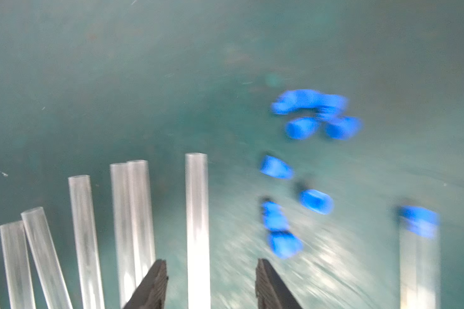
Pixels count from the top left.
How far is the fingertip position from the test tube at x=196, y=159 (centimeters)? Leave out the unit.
11.0
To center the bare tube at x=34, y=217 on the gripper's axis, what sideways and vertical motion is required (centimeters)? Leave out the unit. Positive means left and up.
(+15.7, -4.1)
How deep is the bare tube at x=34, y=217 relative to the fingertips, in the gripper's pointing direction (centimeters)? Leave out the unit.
8.2
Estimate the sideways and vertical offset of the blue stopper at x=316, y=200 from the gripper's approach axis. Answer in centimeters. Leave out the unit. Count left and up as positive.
(-8.8, -2.3)
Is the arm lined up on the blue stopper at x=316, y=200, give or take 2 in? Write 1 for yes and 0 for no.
0
